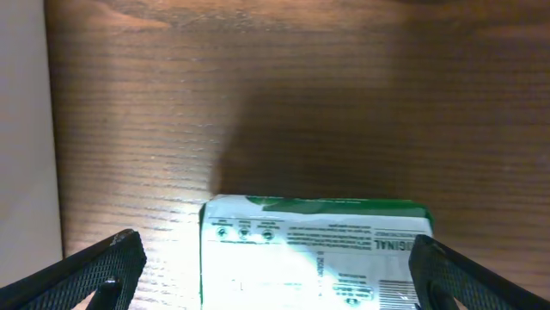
> Teleop check — nudging the hand 2 cm forward, would it still be short of the green-and-white carton at 314,250?
no
> Give the horizontal offset in the image from the fingertips to the green-and-white carton at 314,250. (in centimetres)
right: 1.6 cm
